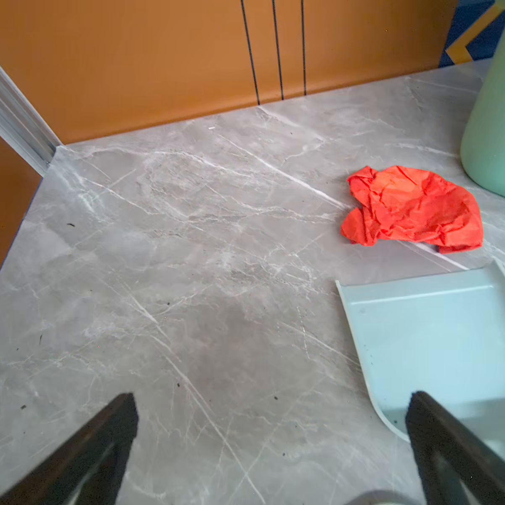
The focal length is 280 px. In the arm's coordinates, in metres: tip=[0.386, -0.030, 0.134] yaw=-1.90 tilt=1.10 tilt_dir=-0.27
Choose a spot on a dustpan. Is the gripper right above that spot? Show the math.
Dustpan: at (449, 335)
Where the gripper would land: (293, 438)
Error right in the image ≈ 0.121 m
Error up in the image ≈ 0.059 m
Image right, in the arm's axes = (cos(yaw), sin(yaw)) = (cos(-1.90), sin(-1.90)) = (-0.323, -0.946)
Image up, in the arm's axes = (-sin(yaw), cos(yaw)) = (0.946, -0.323)
Move = error right × image right + error up × image up = 0.121 × (-0.323, -0.946) + 0.059 × (0.946, -0.323) = (0.017, -0.134) m
Goal = tip + move = (0.386, -0.030) + (0.017, -0.134) = (0.403, -0.164) m
Distance to move = √(0.017² + (-0.134)²) = 0.135 m
Lined up (within 0.02 m)? 0.135 ≥ 0.02, so no
